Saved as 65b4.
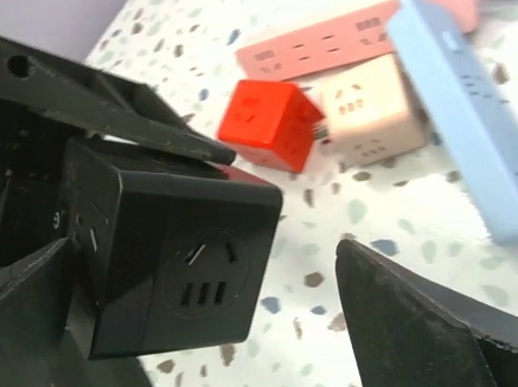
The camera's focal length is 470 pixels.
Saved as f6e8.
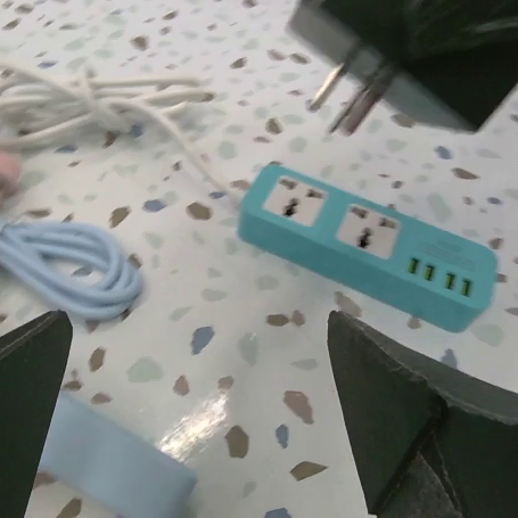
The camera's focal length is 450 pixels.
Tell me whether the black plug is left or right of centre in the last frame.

right

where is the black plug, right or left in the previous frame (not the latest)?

left

